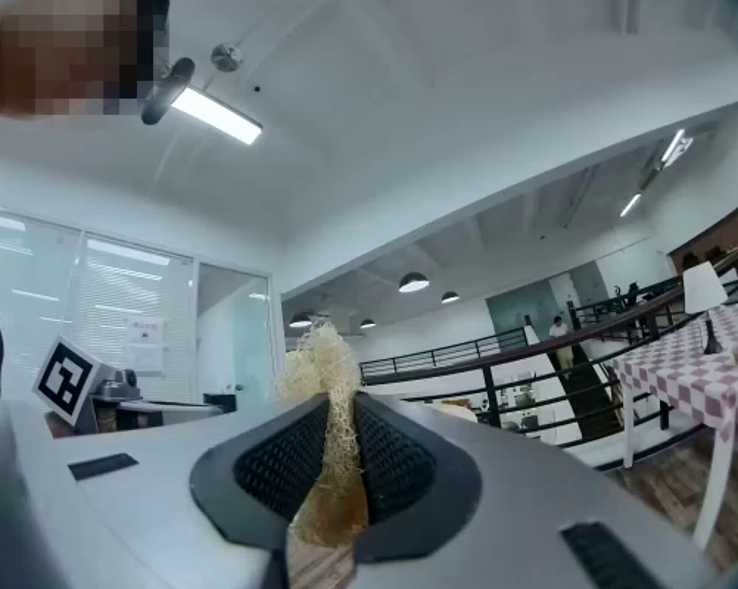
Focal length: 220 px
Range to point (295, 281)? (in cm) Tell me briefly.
The z-distance from the camera to point (295, 281) is 264.2 centimetres.
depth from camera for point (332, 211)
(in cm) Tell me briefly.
In camera coordinates, point (332, 211) has a depth of 253.3 centimetres.
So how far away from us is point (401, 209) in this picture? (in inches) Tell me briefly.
Seen from the camera, point (401, 209) lies at a depth of 79.4 inches.
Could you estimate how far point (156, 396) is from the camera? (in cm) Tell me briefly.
Along the camera's viewing axis, point (156, 396) is 120.1 centimetres out.
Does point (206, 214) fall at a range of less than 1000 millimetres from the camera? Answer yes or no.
no
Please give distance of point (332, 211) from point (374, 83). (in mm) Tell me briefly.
From point (332, 211) to point (374, 83) it is 1561 millimetres.
